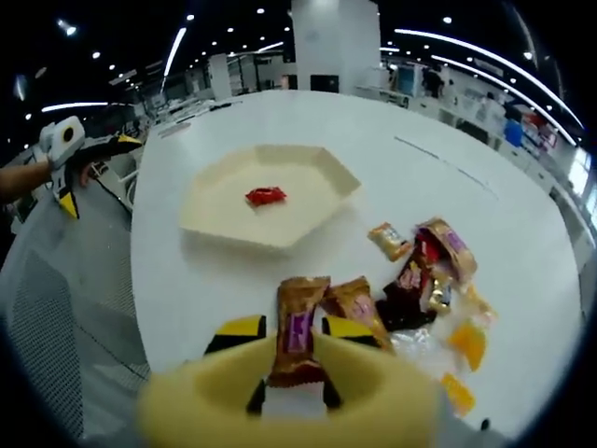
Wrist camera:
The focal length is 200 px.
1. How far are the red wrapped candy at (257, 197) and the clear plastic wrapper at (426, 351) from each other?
0.227 m
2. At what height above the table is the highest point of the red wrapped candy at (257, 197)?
0.020 m
